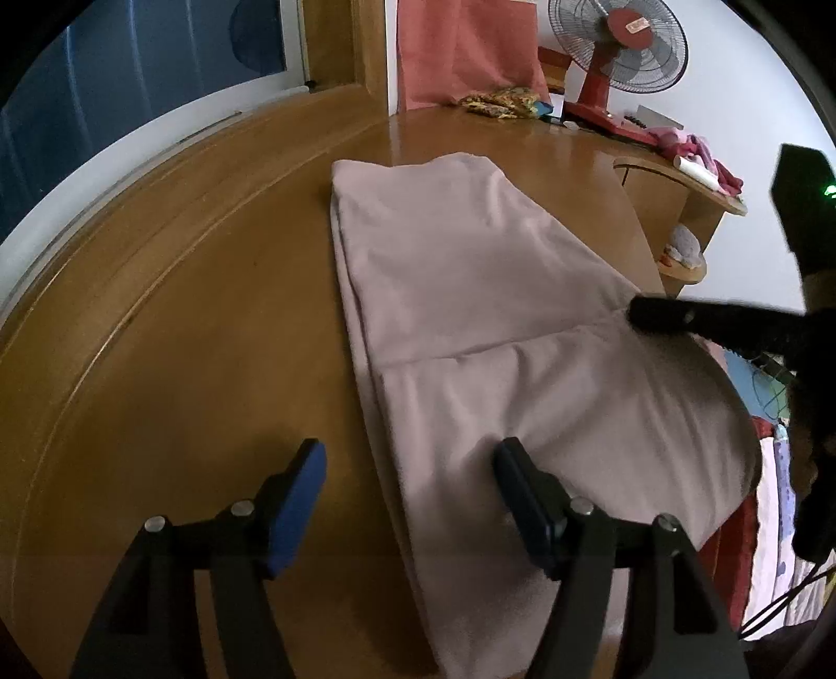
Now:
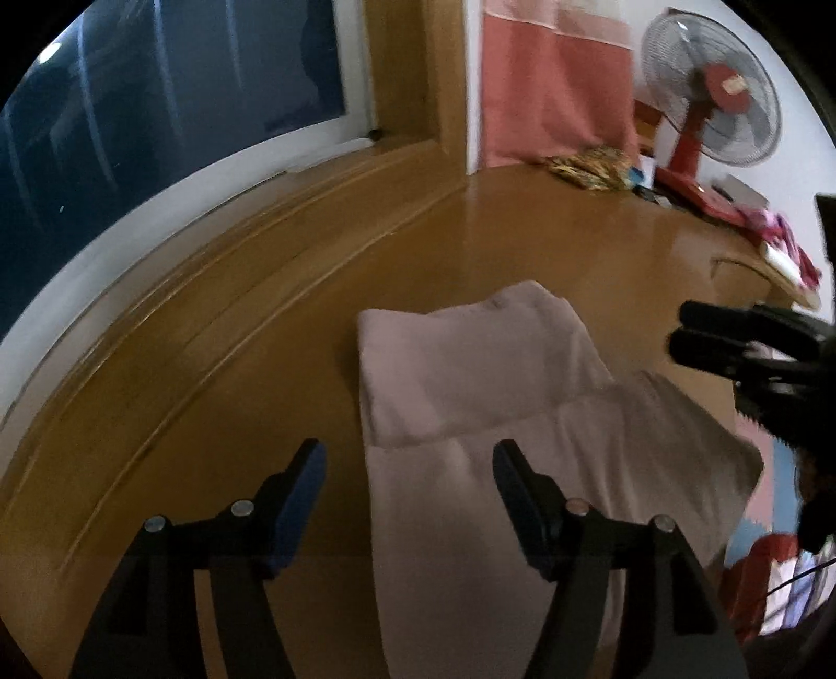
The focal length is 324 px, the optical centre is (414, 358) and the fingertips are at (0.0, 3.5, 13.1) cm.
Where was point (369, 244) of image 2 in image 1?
[310, 158]
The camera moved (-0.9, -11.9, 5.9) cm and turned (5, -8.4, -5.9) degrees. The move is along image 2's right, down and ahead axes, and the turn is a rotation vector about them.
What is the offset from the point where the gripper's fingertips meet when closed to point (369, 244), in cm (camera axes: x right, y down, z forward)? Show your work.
Match in image 1: (310, 158)
Lens distortion: too large to triangulate
Depth by eye ≈ 33.6 cm
Right of the camera ≈ -4.9 cm
Down from the camera ≈ -12.5 cm
Offset = (right, down, depth) − fingertips = (-4.9, -12.5, 33.6) − (0.0, 3.5, 13.1) = (-4.9, -16.0, 20.5) cm
Is that point where the fingertips would close? no
